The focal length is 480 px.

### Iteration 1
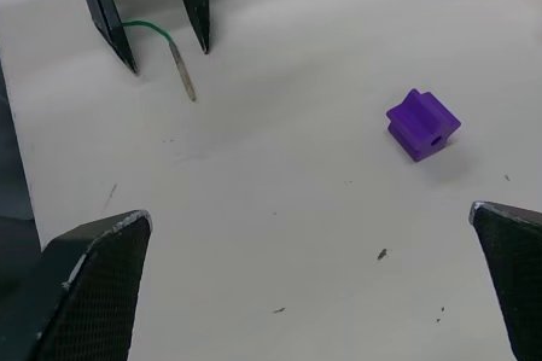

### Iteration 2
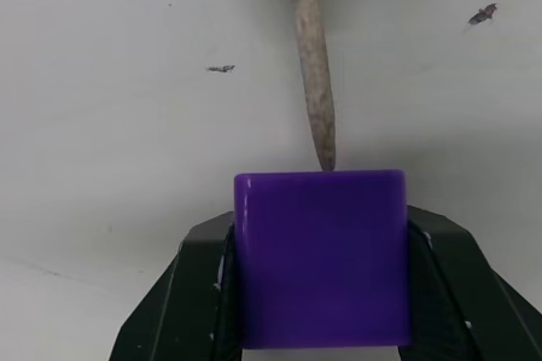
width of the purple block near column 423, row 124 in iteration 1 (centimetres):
3.2
